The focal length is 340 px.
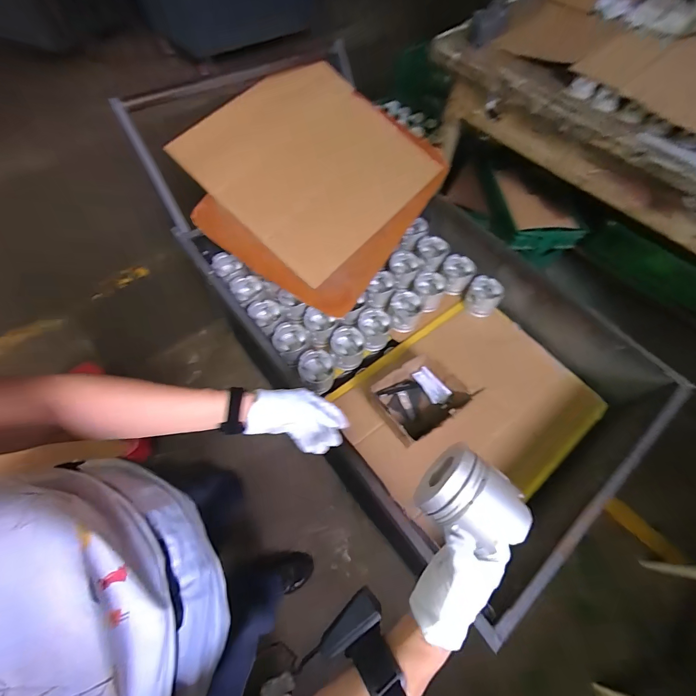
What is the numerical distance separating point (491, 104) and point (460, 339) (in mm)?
896

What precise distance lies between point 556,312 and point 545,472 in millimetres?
430

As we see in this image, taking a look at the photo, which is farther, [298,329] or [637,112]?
[637,112]

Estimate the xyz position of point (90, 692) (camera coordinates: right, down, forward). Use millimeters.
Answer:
(-148, 197, 195)

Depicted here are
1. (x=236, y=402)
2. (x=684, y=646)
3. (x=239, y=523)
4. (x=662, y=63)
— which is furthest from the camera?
(x=662, y=63)

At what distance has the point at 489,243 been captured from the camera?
102.7cm

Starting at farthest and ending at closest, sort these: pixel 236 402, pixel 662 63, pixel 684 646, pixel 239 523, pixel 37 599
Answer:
pixel 662 63
pixel 684 646
pixel 239 523
pixel 236 402
pixel 37 599

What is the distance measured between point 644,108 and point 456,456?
4.292ft

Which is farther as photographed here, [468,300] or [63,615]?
[468,300]

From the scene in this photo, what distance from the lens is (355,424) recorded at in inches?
34.13

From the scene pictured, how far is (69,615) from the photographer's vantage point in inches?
8.18

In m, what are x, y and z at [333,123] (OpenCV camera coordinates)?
(-0.044, -0.704, 1.068)

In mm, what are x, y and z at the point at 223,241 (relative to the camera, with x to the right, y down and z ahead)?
(-348, -297, 951)

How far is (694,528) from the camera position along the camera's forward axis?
1.09m

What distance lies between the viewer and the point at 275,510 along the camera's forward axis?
1271 millimetres

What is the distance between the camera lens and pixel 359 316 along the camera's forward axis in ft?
3.06

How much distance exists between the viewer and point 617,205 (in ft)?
3.92

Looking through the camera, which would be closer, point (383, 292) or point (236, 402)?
point (236, 402)

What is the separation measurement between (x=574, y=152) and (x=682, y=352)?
0.91 metres

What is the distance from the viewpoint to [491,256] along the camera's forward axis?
1.04 metres

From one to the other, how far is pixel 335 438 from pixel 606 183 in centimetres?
130.5

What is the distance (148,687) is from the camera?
0.25m

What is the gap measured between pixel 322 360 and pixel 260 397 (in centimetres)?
42.6
